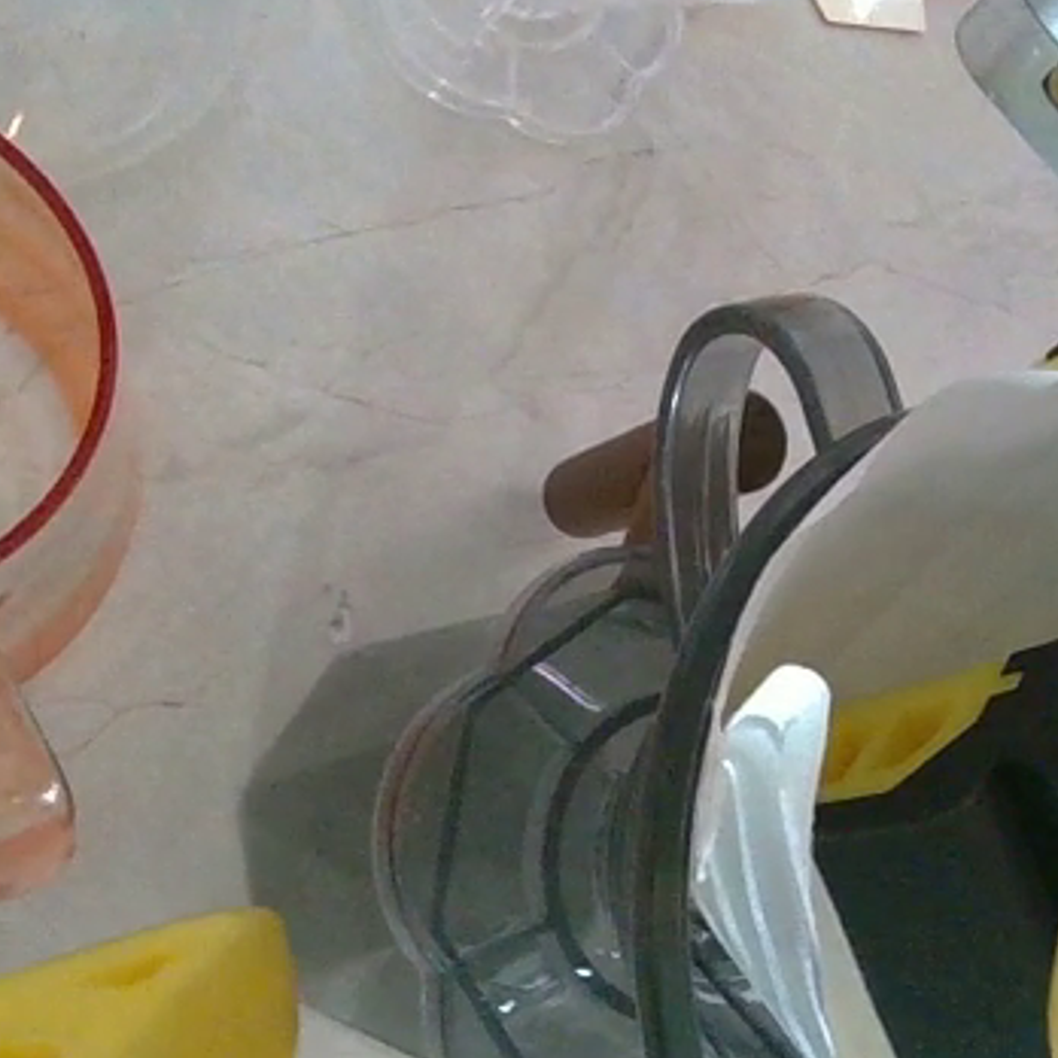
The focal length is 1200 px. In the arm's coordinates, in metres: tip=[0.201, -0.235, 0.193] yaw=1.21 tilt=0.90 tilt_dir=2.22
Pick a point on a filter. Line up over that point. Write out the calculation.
Filter: at (1004, 518)
Where the gripper would land: (165, 903)
Offset right in the image ≈ 0.045 m
Offset up in the image ≈ 0.044 m
Image right, in the arm's axes = (cos(yaw), sin(yaw)) = (cos(1.21), sin(1.21)) = (0.353, 0.936)
Image up, in the arm's axes = (-sin(yaw), cos(yaw)) = (-0.936, 0.353)
Move = offset right * image right + offset up * image up = 0.045 * (0.353, 0.936) + 0.044 * (-0.936, 0.353) = (-0.025, 0.058) m
Target = tip + move = (0.201, -0.235) + (-0.025, 0.058) = (0.176, -0.177) m
Length of the move = sqrt((-0.025)^2 + 0.058^2) = 0.063 m
Lined up before moving (within 0.02 m)? 0.063 >= 0.02, so no
